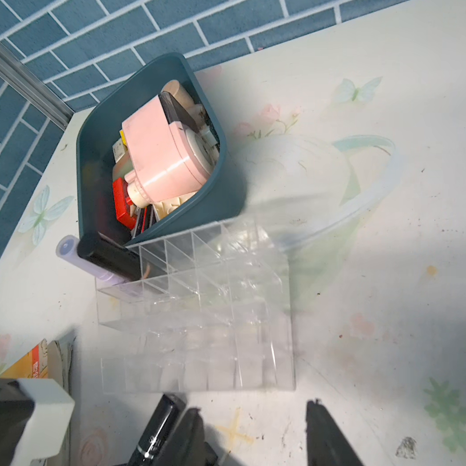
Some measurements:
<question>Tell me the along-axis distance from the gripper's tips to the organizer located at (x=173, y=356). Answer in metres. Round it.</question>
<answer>0.13 m in the pointing direction.</answer>
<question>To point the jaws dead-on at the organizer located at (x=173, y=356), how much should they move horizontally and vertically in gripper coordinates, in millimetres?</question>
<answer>It's 66 mm left and 109 mm down in the gripper's frame.</answer>
